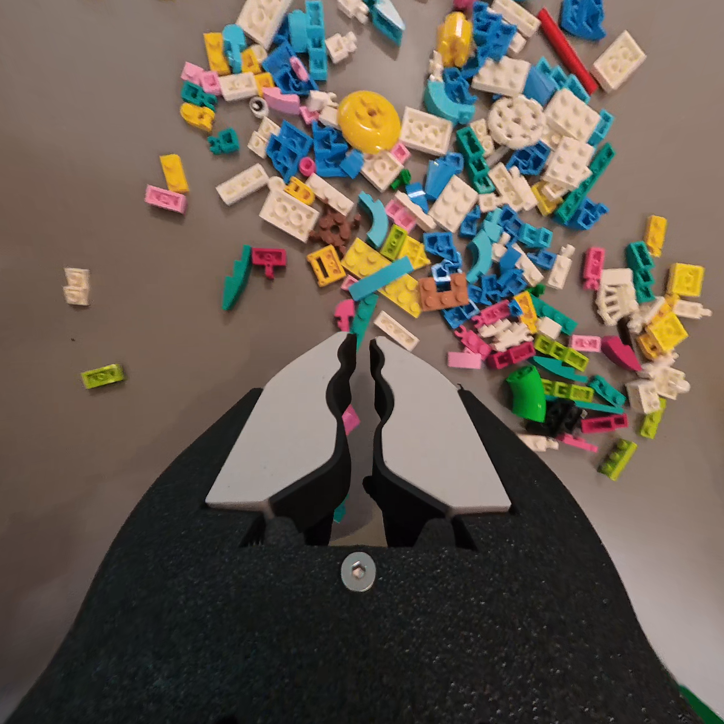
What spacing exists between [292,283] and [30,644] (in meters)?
0.231

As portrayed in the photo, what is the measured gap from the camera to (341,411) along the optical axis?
0.108 meters

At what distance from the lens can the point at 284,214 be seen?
5.80 inches

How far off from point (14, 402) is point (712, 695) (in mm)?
442

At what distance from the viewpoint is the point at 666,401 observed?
177 millimetres

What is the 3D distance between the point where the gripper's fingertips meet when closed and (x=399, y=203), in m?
0.072

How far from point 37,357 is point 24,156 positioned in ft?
0.305

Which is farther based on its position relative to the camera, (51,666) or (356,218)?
(356,218)

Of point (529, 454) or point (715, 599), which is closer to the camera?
point (529, 454)

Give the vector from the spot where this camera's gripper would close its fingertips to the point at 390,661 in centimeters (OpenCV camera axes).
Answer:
(0.3, 5.0, -10.2)

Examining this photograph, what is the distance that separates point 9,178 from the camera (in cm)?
14.0

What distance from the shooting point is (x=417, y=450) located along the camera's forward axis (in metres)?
0.075

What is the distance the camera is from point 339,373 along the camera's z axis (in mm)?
101

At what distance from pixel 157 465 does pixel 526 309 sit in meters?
0.208

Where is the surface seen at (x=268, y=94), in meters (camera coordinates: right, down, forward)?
(-0.043, -0.123, 0.140)

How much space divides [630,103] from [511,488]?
0.727 ft

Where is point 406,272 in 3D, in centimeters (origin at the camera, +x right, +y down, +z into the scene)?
(2.2, -4.3, 14.8)

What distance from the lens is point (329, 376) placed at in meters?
0.099

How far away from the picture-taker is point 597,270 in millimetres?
164

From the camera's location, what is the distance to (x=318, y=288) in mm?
157

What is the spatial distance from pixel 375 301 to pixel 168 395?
11.6 centimetres

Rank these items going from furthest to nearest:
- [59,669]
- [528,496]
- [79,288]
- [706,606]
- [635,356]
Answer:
[706,606]
[635,356]
[79,288]
[528,496]
[59,669]

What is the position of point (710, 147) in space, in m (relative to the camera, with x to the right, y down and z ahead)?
(0.193, -0.119, 0.168)

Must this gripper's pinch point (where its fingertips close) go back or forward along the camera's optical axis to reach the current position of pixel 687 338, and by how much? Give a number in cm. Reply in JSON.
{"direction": "forward", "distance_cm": 3.3}

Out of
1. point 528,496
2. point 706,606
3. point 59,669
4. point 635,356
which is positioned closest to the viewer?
point 59,669

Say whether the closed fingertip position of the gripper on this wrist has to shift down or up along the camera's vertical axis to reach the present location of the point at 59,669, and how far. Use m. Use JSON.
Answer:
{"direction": "down", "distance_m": 0.053}

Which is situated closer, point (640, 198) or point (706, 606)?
point (640, 198)
